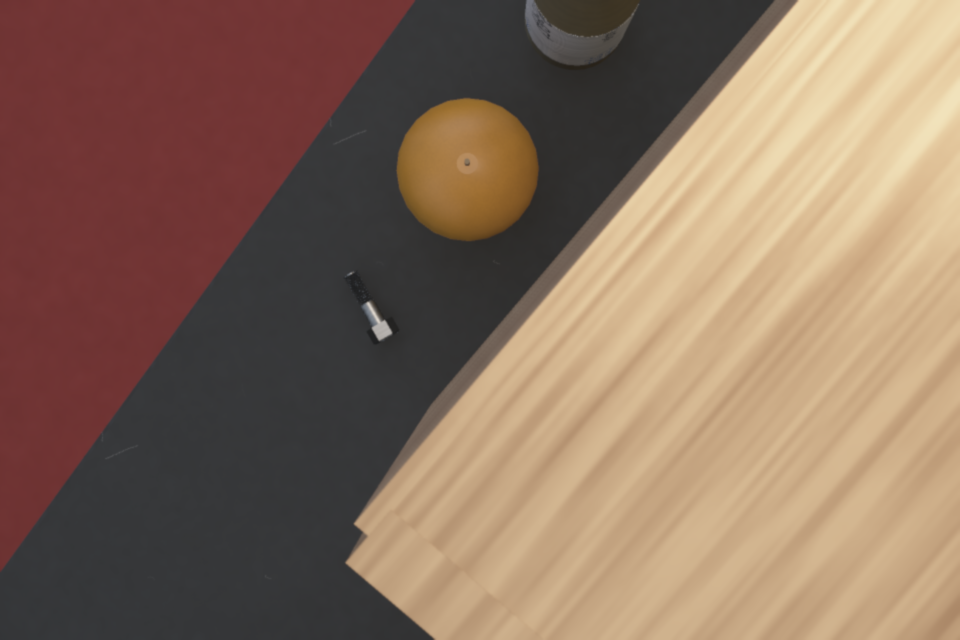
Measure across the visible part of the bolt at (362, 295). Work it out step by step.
Actual size ≈ 3.6 cm
Opposite edges: (350, 273), (386, 337)
Size in pixels = √((386 - 350)² + (337 - 273)²) = 73 px
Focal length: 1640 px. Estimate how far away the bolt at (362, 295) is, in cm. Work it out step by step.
Depth = focal length · actual size / size in pixels = 1640 · 3.6 / 73 = 80.9 cm
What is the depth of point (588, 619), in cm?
30.7
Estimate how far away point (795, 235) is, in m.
0.307
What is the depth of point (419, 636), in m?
0.796
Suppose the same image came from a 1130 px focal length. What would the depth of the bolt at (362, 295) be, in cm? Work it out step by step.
Depth = focal length · actual size / size in pixels = 1130 · 3.6 / 73 = 55.7 cm
